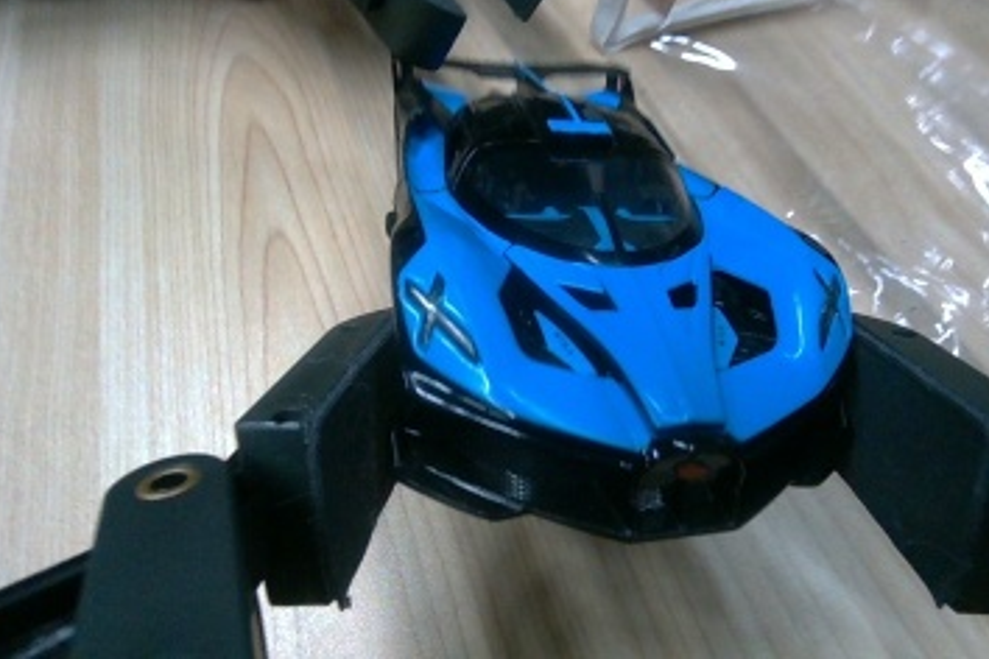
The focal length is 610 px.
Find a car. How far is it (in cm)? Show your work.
Pixel: (624, 316)
Endpoints: (396, 298), (848, 308)
Span in the image = √((848 - 396)² + (308 - 298)²) = 452 px
Actual span ≈ 6.5 cm
Distance from the camera = focal length · actual span / span in the image = 610 · 6.5 / 452 = 8.8 cm
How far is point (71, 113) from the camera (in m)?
0.197
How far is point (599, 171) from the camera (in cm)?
9.4
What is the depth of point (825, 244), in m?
0.180
